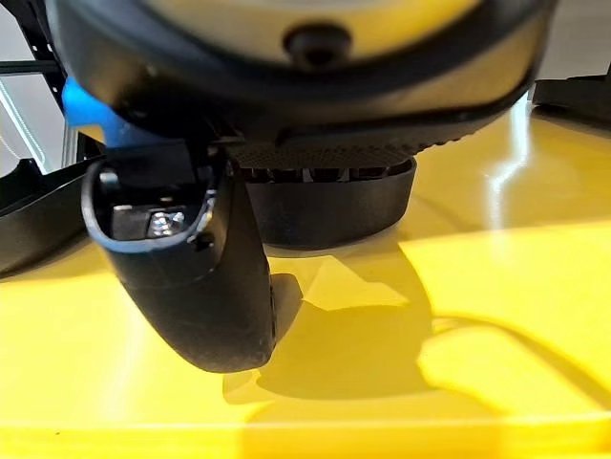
Taking depth into account, what's the distance between the spot at pixel (382,118) and the spot at pixel (386,273)?
89 mm.
Let me know the depth of the spot at pixel (282,78).
48 mm.
What's the depth of the spot at pixel (78,242) in this frame?
219 mm.
Which one is deeper in the image, the spot at pixel (382,118) or the spot at pixel (450,384)?
The spot at pixel (450,384).
Work out whether the spot at pixel (458,378) or the spot at pixel (386,273) is the more distant one.
The spot at pixel (386,273).
